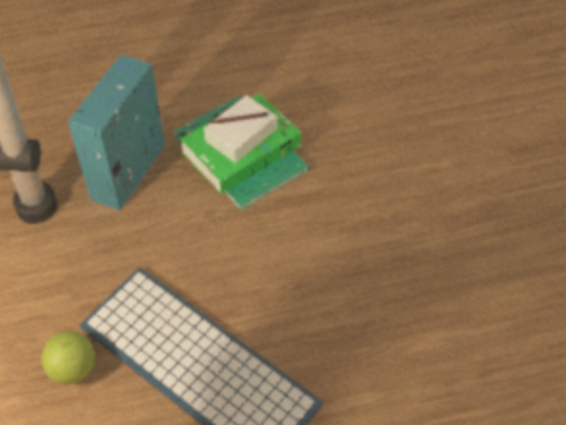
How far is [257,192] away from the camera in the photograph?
148.5 cm

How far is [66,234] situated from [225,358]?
0.353 meters

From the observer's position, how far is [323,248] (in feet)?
4.706

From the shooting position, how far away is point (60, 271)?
4.626ft

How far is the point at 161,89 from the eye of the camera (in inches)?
64.62

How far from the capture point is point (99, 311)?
53.06 inches

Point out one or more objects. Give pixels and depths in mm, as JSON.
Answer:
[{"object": "keyboard", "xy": [203, 369], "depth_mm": 1294}]

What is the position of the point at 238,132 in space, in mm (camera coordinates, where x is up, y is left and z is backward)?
(133, 74, -1472)

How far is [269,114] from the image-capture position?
1494mm

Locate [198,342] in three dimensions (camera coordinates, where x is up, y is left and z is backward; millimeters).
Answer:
(-190, 125, -1318)

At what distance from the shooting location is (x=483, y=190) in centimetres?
150.1

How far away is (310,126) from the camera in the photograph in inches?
62.44
